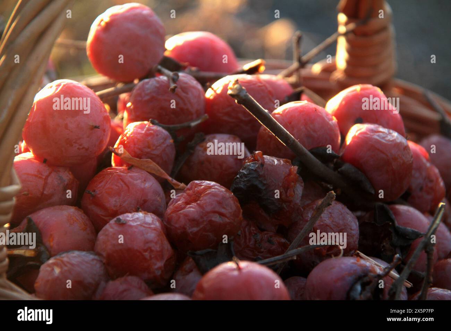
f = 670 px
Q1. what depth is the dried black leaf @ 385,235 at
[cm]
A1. Depth: 25.0 centimeters.

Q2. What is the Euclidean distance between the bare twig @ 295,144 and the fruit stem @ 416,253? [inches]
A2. Around 2.2 inches.

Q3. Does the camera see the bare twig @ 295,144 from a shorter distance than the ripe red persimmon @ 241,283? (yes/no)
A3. no

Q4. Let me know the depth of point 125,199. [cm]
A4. Roughly 23.7 centimeters.

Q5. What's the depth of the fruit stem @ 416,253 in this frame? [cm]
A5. Approximately 20.9 centimeters.

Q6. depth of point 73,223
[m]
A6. 0.229 meters, roughly.

